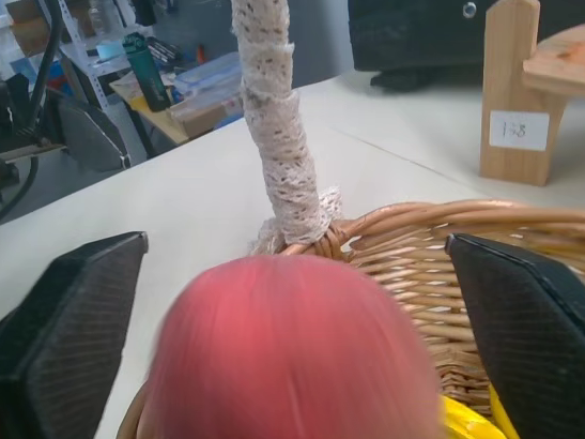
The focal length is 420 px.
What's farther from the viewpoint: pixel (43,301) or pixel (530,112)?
pixel (530,112)
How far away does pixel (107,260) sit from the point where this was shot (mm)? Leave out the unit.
77
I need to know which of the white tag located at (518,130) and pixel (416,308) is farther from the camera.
white tag located at (518,130)
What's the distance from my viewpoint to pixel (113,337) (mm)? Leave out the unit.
77
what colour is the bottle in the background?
it's a dark teal green.
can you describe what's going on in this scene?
a gripper with two dark jaws is around a round, pinkish-red fruit, with a wicker basket just behind it. the basket has a handle wrapped in white lace and some yellow things inside, and it sits on a white table. in the background there's a cluttered workspace with shelves and boxes.
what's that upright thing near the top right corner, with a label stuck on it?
a wooden post or stand
